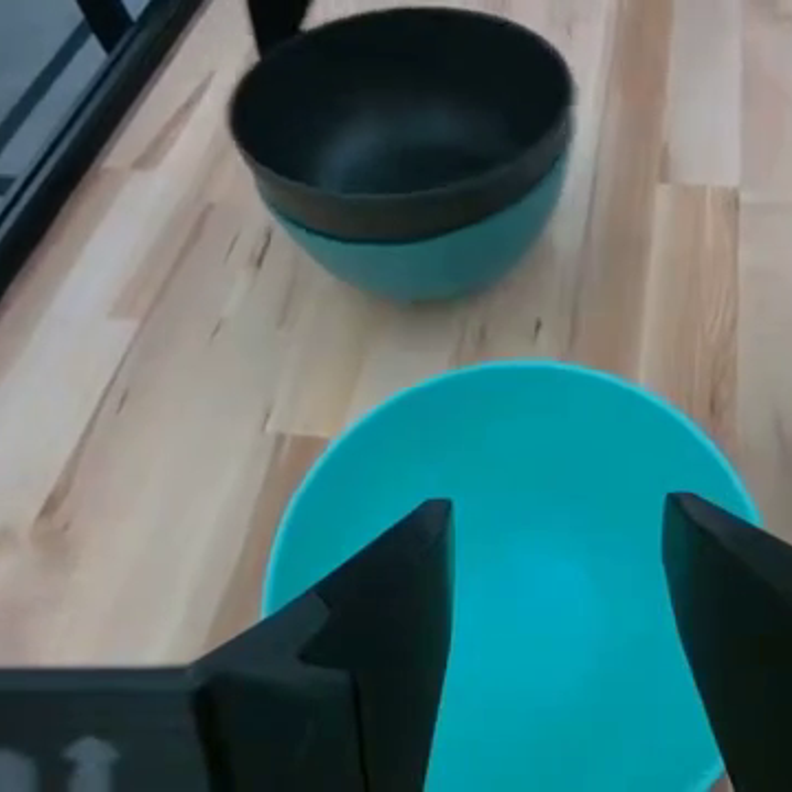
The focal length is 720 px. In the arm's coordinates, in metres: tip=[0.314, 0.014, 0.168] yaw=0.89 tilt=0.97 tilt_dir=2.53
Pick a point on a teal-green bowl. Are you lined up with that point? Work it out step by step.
Teal-green bowl: at (416, 249)
Spot straight below the gripper: (565, 732)
Offset right in the image ≈ -0.052 m
Offset up in the image ≈ 0.180 m
Image right, in the arm's axes = (cos(yaw), sin(yaw)) = (cos(0.89), sin(0.89)) = (0.629, 0.777)
Image up, in the arm's axes = (-sin(yaw), cos(yaw)) = (-0.777, 0.629)
Move = offset right · image right + offset up · image up = -0.052 · (0.629, 0.777) + 0.180 · (-0.777, 0.629) = (-0.173, 0.073) m
Goal = tip + move = (0.314, 0.014) + (-0.173, 0.073) = (0.141, 0.087) m
Length of the move = √((-0.173)² + 0.073²) = 0.188 m
Lined up (within 0.02 m)? 0.188 ≥ 0.02, so no
